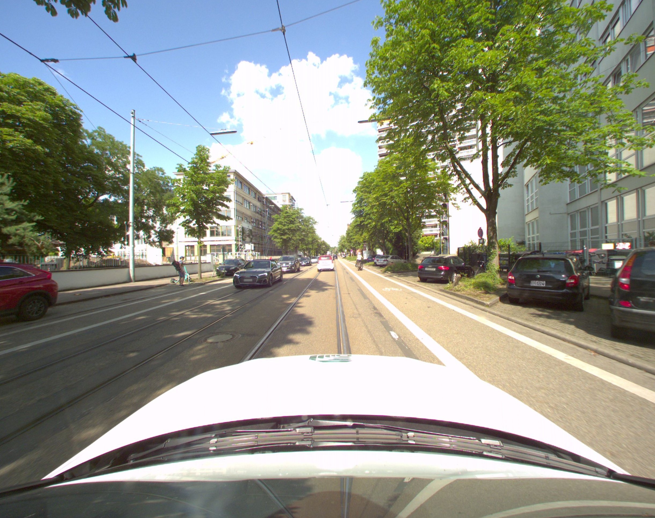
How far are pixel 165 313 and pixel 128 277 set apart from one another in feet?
40.1

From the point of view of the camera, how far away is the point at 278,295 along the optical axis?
10.2 metres

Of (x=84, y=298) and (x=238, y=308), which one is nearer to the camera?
(x=238, y=308)

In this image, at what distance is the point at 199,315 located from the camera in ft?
23.2

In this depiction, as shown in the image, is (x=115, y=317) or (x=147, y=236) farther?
(x=147, y=236)

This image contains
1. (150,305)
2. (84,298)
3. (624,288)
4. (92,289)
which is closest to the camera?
(624,288)

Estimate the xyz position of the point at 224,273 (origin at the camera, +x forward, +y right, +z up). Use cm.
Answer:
(2100, -834, -118)

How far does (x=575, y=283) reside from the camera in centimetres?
656

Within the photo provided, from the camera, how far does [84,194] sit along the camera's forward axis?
2131 centimetres

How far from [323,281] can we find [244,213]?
56428 mm

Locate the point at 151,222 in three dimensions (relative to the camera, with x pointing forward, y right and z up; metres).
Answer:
(27.03, -18.32, 3.73)

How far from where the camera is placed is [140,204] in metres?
25.4

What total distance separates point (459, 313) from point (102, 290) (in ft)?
52.5

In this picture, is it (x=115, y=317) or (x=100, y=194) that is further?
(x=100, y=194)

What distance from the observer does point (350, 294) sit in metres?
10.1

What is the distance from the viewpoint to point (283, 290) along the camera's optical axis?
11783 millimetres

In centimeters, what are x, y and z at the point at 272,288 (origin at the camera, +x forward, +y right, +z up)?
(1283, -271, -142)

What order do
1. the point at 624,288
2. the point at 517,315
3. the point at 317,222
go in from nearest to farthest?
1. the point at 624,288
2. the point at 517,315
3. the point at 317,222

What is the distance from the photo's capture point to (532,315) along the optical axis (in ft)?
20.4

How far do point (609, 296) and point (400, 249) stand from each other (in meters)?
40.1

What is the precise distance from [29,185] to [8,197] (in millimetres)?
1625

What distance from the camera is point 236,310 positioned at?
24.7 feet

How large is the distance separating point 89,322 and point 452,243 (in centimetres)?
3178
